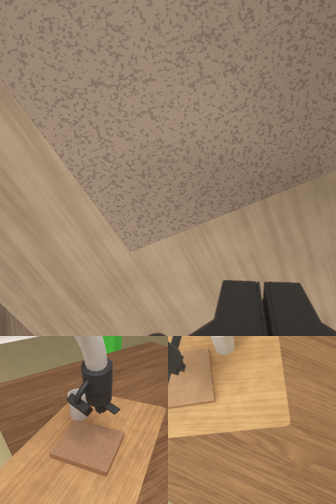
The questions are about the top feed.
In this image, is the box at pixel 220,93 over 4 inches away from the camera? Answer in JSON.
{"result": true}

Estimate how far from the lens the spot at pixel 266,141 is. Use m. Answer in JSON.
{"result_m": 0.191}

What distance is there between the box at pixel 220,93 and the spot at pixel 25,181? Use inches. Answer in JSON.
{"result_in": 4.4}

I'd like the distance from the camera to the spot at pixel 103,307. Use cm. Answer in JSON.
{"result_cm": 27.9}

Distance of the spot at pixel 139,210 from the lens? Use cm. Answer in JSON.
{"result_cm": 21.0}

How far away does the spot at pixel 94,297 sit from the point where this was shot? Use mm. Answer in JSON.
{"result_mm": 273}

